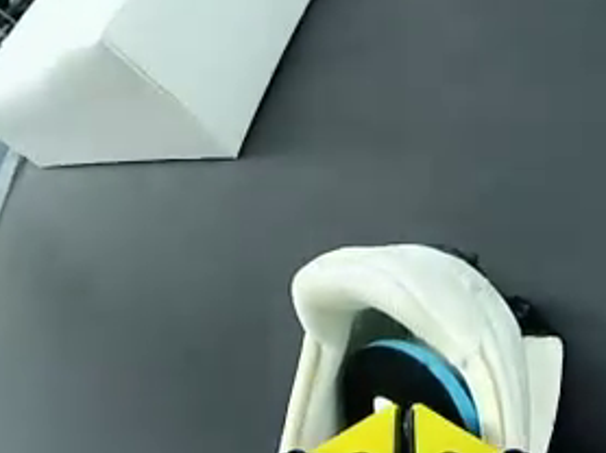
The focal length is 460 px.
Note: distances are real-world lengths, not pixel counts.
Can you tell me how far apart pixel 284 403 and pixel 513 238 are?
147 millimetres

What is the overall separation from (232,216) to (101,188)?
0.633ft

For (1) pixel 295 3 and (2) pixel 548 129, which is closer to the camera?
(2) pixel 548 129

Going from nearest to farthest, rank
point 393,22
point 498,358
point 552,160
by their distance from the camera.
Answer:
1. point 498,358
2. point 552,160
3. point 393,22

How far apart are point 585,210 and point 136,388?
302mm

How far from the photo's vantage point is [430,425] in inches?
3.70

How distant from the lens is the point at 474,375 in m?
0.100

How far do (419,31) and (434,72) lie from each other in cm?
4.6

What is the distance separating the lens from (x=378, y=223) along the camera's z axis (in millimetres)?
248

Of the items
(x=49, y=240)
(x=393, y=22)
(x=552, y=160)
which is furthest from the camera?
(x=49, y=240)

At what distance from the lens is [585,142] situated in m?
0.204

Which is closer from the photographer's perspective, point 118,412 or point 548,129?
point 548,129

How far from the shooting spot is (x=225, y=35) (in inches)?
11.68

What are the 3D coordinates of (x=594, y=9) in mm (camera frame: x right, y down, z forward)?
(183, -148, 233)

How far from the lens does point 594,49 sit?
0.730 feet

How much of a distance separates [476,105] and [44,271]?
0.434 m

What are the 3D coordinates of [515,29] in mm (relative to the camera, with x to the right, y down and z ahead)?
(133, -132, 257)

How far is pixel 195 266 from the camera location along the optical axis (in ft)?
1.007

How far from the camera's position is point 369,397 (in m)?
0.126

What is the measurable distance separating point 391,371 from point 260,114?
25.7 centimetres

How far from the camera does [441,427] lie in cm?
9.3

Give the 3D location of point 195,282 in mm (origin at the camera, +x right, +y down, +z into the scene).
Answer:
(-73, 36, 302)

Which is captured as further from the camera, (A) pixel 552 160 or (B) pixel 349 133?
(B) pixel 349 133
